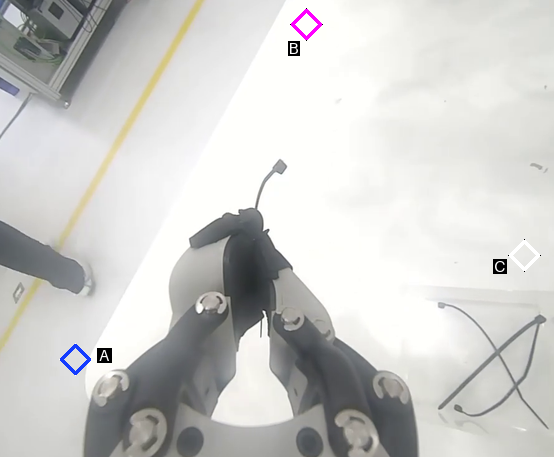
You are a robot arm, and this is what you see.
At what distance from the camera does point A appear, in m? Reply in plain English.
Maybe 1.416 m.
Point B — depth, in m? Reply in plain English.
About 0.433 m from the camera.
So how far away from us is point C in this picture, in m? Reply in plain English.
Its depth is about 0.235 m.
